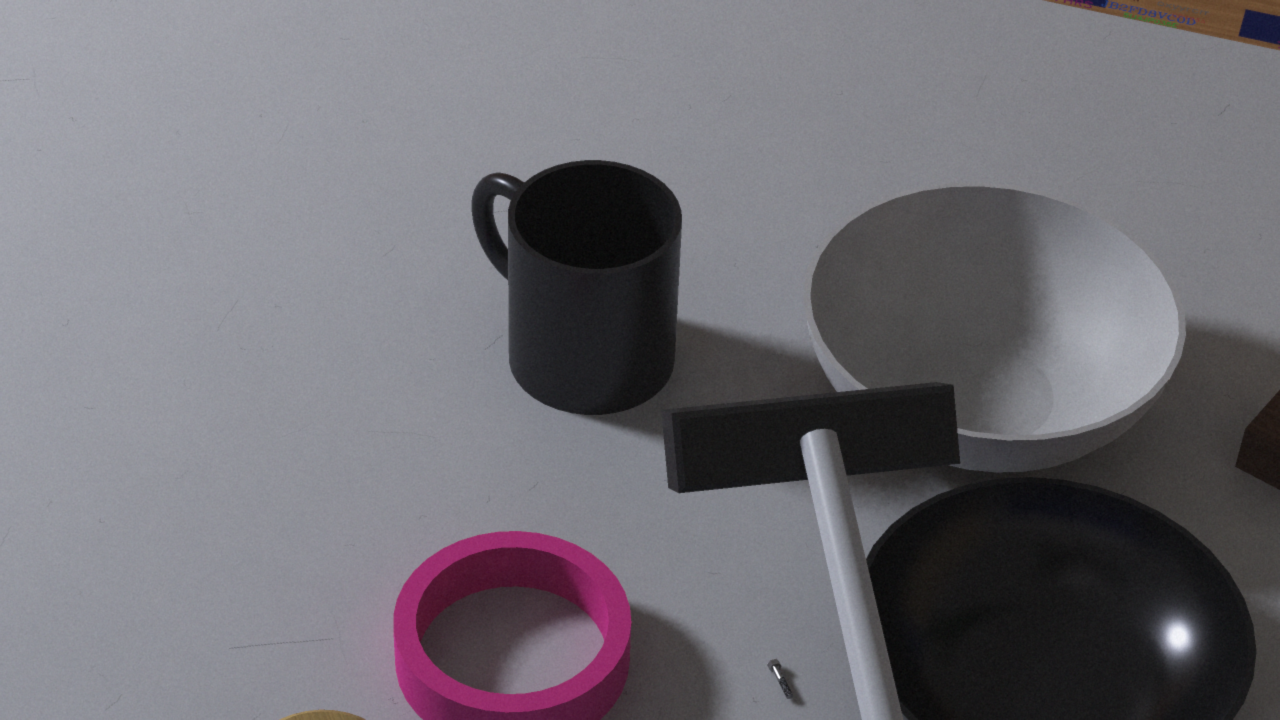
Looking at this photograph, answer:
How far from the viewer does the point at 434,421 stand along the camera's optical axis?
1150mm

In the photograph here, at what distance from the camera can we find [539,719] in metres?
1.010

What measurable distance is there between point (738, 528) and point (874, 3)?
1.264ft

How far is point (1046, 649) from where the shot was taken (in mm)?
1061

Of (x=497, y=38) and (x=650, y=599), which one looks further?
(x=497, y=38)

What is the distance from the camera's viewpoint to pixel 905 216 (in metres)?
1.189

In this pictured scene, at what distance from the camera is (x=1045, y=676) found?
105.1cm

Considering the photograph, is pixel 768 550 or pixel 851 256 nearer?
pixel 768 550

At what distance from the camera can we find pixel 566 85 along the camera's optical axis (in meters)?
1.325

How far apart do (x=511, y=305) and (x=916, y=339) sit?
7.34 inches

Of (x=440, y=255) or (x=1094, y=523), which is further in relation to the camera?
(x=440, y=255)

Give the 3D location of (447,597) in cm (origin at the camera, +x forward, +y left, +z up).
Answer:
(106.9, 7.8, -9.6)

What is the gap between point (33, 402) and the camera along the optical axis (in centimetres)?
115.1

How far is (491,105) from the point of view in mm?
1312

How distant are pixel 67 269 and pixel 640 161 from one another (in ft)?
0.914

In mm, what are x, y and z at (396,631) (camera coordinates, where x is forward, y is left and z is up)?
(1032, 95, -106)

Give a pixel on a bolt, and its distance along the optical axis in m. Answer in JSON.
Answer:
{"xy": [775, 668], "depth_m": 1.050}

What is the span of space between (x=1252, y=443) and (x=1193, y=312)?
0.104 meters
